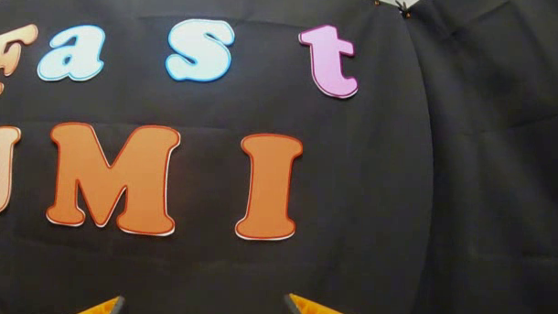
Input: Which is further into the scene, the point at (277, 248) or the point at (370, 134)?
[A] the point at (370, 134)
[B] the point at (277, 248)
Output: A
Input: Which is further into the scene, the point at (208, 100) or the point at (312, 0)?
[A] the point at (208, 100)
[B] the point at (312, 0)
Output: B
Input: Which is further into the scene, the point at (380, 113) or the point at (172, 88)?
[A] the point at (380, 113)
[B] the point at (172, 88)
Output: A
